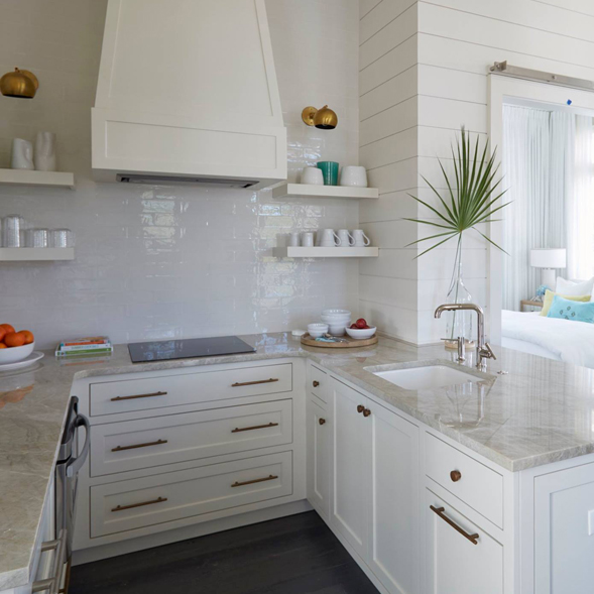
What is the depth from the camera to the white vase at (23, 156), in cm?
251.6
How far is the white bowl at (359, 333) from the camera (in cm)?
290.4
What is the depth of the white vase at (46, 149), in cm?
257.2
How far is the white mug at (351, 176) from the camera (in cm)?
323.8
